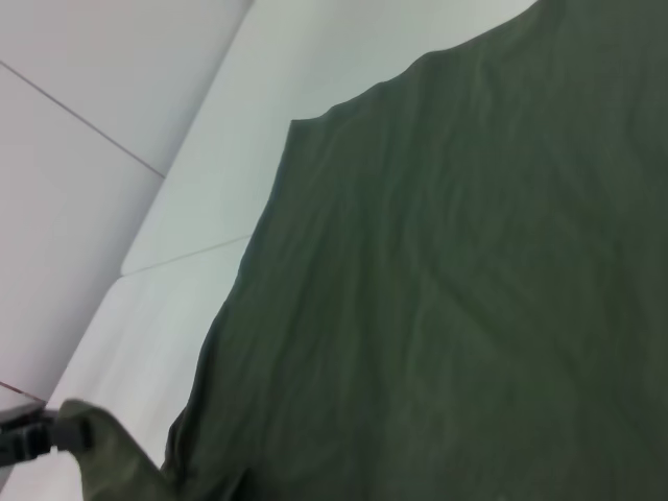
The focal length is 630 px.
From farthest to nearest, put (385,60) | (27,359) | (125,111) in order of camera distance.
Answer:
(125,111), (27,359), (385,60)

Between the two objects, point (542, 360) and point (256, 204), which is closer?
point (542, 360)

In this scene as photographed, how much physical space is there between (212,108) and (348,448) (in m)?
0.766

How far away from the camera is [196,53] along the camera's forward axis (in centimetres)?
112.8

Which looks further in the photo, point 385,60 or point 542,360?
point 385,60

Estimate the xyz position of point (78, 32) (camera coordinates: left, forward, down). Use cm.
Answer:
(40.8, 99.7, -34.4)

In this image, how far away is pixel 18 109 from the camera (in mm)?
931

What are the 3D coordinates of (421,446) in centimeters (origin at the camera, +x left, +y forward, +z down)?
(-4.7, 37.2, 11.3)

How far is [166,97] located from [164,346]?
0.538 meters

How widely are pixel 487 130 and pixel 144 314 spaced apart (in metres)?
0.504

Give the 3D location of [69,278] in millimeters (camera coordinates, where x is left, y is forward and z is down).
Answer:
(406, 957, 38)

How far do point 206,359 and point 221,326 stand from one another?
39mm

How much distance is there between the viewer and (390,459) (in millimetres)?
383

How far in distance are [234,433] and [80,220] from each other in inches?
23.46

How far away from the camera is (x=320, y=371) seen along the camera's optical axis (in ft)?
1.561

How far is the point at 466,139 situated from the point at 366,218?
10.5 centimetres

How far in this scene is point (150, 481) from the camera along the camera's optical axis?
1.409 ft

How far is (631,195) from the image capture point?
0.358 meters

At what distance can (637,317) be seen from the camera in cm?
31.6

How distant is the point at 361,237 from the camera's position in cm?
52.9

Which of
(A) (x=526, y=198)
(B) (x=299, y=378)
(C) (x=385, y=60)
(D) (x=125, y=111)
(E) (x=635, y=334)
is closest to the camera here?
(E) (x=635, y=334)

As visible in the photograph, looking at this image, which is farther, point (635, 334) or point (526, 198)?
point (526, 198)

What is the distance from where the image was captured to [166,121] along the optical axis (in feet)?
3.546
